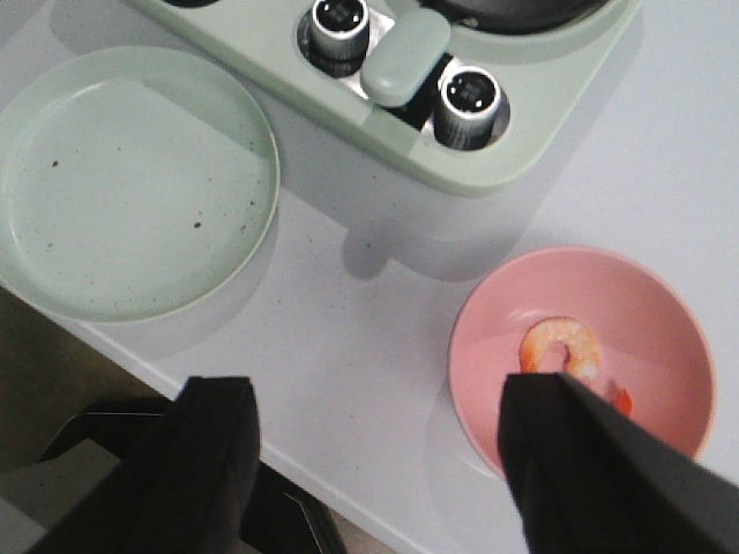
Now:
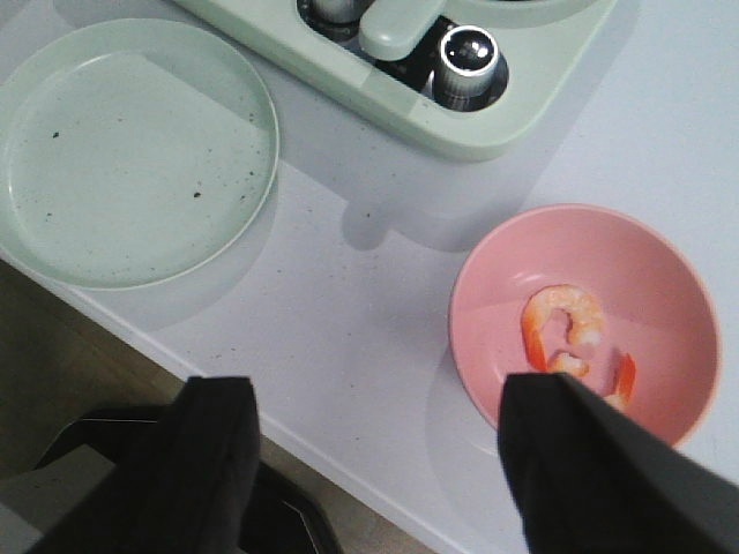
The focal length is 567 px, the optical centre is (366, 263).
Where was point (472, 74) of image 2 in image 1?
[473, 117]
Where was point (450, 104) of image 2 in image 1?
[451, 142]
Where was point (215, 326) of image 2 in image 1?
[217, 357]
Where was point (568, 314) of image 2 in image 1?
[566, 347]
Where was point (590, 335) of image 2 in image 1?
[587, 368]
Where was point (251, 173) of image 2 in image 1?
[251, 203]
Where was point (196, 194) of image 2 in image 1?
[197, 224]
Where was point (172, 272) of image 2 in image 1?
[175, 305]
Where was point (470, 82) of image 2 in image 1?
[471, 124]
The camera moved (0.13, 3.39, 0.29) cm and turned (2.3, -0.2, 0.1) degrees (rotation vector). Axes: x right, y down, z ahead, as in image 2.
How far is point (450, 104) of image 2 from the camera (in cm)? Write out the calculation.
Same point in image 1: (451, 142)
Lens distortion: small
With the camera's turn undone = (451, 142) rotated by (-2.3, 0.2, -0.1) degrees = (452, 165)
Parallax in y = 165 − 104 = 61 px
Pixels from centre = 165 − 263 = -98 px
Depth = (focal length × move down − pixels from centre × move ahead) / parallax = (567 × 3.39 − (-98) × 0.29) / 61 = (1922.13 − (-28.42)) / 61 = 1950.55 / 61 = 32.0 cm
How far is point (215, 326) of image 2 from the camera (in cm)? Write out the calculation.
Same point in image 1: (217, 357)
Lens distortion: small
With the camera's turn undone = (217, 357) rotated by (-2.3, 0.2, -0.1) degrees = (218, 381)
Parallax in y = 381 − 326 = 55 px
Pixels from centre = 381 − 263 = 118 px
Depth = (focal length × move down − pixels from centre × move ahead) / parallax = (567 × 3.39 − 118 × 0.29) / 55 = (1922.13 − 34.22) / 55 = 1887.91 / 55 = 34.3 cm
